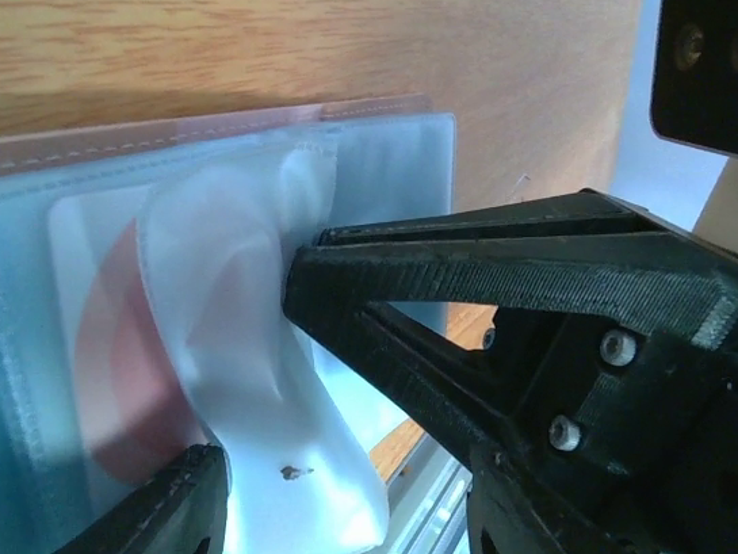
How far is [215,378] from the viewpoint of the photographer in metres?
0.100

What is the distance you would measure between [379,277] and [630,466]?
0.061 metres

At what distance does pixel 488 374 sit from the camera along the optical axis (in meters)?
0.125

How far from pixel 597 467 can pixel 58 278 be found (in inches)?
3.96

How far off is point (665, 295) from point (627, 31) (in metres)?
0.488

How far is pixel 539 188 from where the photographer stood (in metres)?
0.318

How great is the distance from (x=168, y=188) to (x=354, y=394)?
0.084m

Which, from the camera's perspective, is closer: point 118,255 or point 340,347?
point 118,255

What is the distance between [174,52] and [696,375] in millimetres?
105

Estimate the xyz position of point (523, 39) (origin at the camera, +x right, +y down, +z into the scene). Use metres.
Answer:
(0.068, -0.105, 0.239)

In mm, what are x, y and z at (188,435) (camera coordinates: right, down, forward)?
(-35, 31, 100)

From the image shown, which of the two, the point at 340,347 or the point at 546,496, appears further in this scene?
the point at 340,347

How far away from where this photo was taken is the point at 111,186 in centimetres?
7.8

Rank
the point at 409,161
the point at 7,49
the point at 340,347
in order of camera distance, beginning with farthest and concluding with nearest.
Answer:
the point at 409,161 > the point at 340,347 > the point at 7,49

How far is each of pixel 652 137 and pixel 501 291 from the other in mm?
591

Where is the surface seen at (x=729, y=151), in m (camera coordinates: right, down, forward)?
(0.076, -0.027, 0.116)

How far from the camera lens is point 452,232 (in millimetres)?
119

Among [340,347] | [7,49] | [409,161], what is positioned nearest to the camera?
[7,49]

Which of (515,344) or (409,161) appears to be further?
(409,161)

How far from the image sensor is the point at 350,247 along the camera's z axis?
0.109 m

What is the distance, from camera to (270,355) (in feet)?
0.354

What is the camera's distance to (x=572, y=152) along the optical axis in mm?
378

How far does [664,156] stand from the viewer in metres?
0.597
